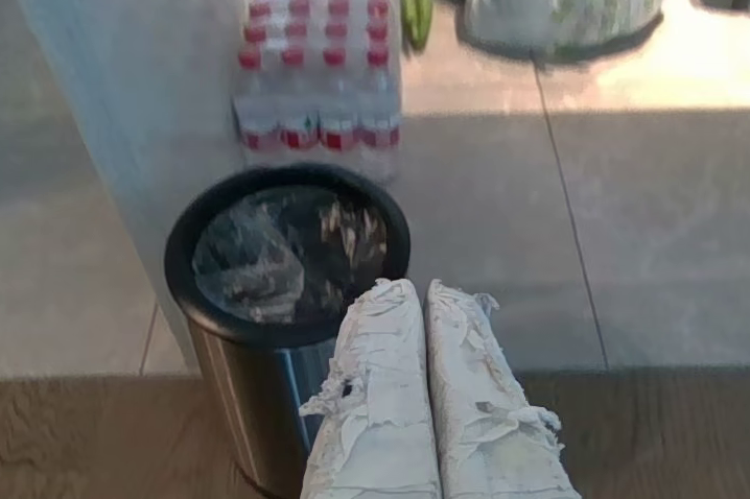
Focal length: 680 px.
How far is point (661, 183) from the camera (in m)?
1.079
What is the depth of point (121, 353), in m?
0.926
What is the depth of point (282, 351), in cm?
51.7
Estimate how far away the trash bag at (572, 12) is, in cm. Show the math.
True size ≈ 35.5 cm
Endpoints: (466, 12), (659, 12)
Apparent size = 659 - 466 = 193 px
Distance from the camera = focal length * true size / apparent size = 680 * 35.5 / 193 = 125.1 cm
